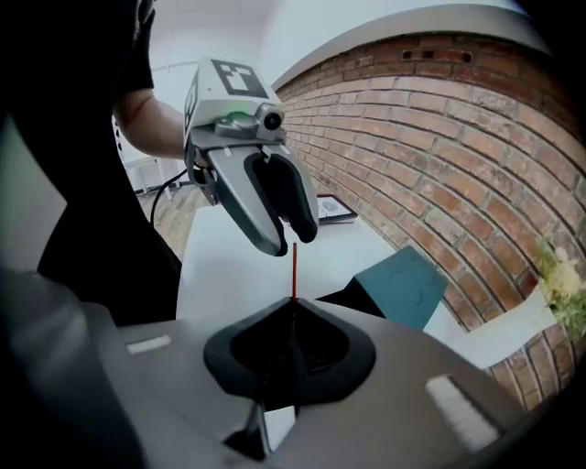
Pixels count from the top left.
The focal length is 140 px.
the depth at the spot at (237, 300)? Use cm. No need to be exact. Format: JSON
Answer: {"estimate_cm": 23}
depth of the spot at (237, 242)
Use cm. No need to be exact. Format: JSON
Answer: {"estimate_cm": 34}
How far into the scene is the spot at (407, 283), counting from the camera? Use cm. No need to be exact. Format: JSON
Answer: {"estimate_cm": 23}
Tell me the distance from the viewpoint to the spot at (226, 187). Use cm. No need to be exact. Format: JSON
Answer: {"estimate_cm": 10}
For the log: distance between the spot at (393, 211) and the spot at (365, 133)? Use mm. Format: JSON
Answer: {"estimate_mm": 314}
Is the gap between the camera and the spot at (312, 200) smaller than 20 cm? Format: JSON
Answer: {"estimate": true}
